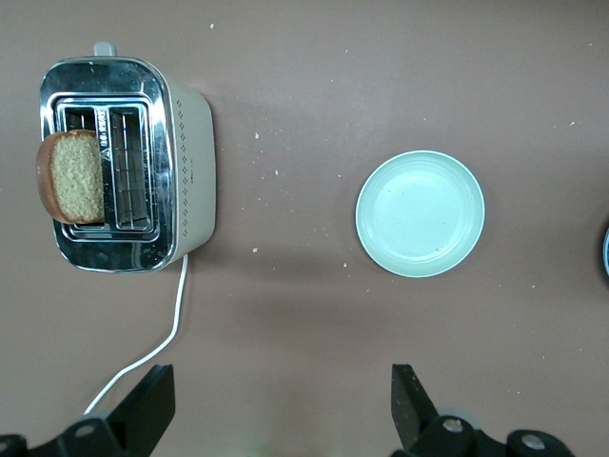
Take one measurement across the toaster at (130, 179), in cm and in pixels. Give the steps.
Real size ≈ 24.0 cm
Edges: (121, 57), (138, 270)
Apparent size = √((138 − 121)² + (270 − 57)²) = 214 px
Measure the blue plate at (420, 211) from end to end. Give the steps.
Real size ≈ 19.7 cm
Edges: (356, 213), (483, 213)
Apparent size = 483 − 356 = 127 px
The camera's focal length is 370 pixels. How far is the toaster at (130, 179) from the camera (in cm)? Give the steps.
Depth = focal length × real size ÷ apparent size = 370 × 24.0 ÷ 214 = 41.5 cm
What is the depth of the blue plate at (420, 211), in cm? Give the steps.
Depth = focal length × real size ÷ apparent size = 370 × 19.7 ÷ 127 = 57.4 cm
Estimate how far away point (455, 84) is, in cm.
55.4
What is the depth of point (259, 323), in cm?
63.3
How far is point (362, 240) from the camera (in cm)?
58.2
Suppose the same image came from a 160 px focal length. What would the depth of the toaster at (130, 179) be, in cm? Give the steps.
Depth = focal length × real size ÷ apparent size = 160 × 24.0 ÷ 214 = 17.9 cm
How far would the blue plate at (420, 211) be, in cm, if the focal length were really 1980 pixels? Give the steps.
Depth = focal length × real size ÷ apparent size = 1980 × 19.7 ÷ 127 = 307.1 cm
